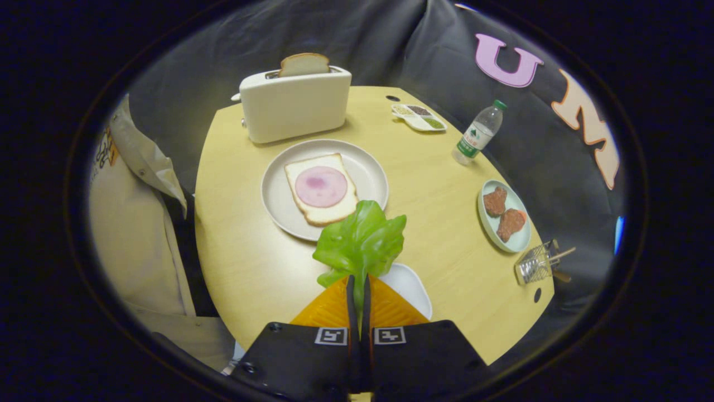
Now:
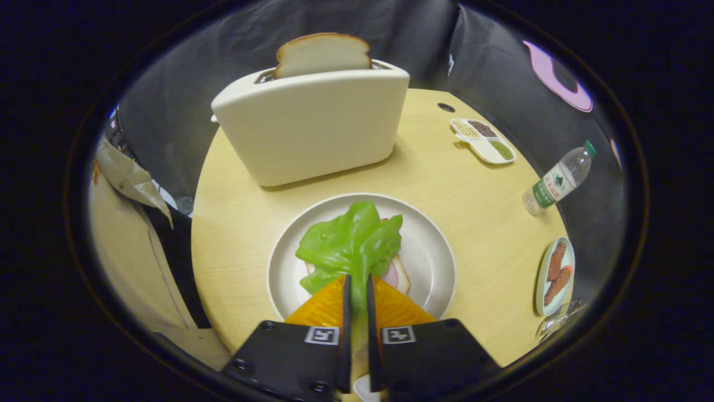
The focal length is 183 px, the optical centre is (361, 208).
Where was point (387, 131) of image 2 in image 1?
[340, 109]
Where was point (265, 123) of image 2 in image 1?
[271, 100]
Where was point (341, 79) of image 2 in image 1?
[313, 78]
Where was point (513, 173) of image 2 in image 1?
[443, 137]
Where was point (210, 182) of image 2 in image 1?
[214, 149]
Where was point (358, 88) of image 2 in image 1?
[322, 83]
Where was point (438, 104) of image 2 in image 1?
[387, 96]
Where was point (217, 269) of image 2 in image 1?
[219, 199]
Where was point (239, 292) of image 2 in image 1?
[236, 211]
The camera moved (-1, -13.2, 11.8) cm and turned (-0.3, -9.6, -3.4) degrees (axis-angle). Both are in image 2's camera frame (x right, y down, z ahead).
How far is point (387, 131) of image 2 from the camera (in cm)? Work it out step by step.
In image 1: (340, 109)
Lens distortion: too large to triangulate
Depth by eye ≈ 21.1 cm
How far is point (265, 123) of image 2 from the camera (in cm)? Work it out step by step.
In image 1: (271, 100)
Lens distortion: too large to triangulate
Depth by eye ≈ 13.9 cm
